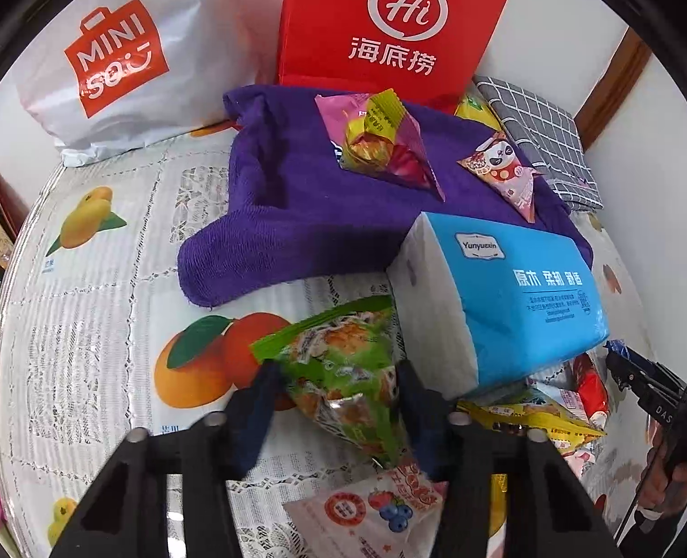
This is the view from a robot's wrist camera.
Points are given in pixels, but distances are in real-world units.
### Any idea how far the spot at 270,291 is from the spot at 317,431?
About 0.08 m, straight-line.

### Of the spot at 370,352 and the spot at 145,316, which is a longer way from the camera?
Farther: the spot at 145,316

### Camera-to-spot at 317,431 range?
Looks like 0.12 m.

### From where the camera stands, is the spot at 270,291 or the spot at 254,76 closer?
Pretty sure it's the spot at 270,291.

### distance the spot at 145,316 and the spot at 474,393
I'd say 0.17 m.

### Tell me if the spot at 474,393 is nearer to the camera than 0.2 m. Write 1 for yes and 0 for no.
1

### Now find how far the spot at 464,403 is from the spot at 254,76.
About 0.33 m.

